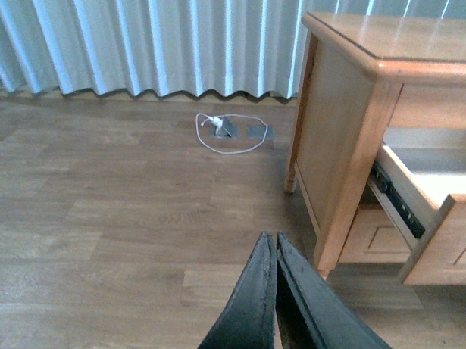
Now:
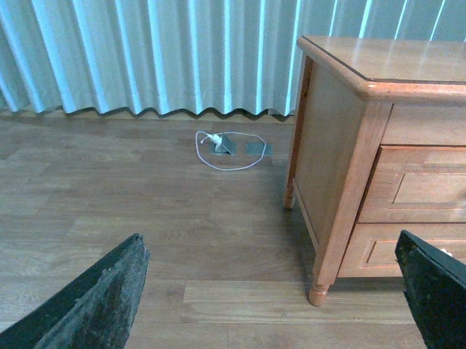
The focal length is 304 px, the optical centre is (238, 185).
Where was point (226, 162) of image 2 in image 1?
[227, 145]
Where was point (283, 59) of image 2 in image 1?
[286, 39]
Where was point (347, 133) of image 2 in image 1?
[353, 115]
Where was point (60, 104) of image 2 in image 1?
[57, 84]
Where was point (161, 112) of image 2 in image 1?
[161, 93]
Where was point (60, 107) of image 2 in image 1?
[58, 88]
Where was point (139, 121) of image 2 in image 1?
[137, 103]
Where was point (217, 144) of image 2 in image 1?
[218, 126]
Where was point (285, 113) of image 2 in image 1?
[287, 96]
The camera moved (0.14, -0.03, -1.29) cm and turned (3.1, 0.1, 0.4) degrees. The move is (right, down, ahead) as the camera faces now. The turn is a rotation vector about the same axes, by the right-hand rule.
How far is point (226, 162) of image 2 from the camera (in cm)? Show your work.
Same point in image 1: (227, 145)
Lens distortion: small
Without the rotation = (227, 145) rotated by (-3.1, -0.1, -0.4) degrees = (226, 162)
Shift in x = 226 - 226 = 0 px, too small to triangulate
Depth by eye ≈ 122.9 cm
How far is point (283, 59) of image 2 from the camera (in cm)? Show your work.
Same point in image 1: (286, 39)
Lens distortion: small
Without the rotation = (286, 39) rotated by (-3.1, -0.1, -0.4) degrees = (283, 58)
Shift in y = 58 - 59 = -1 px, too small to triangulate
Depth by eye ≈ 143.3 cm
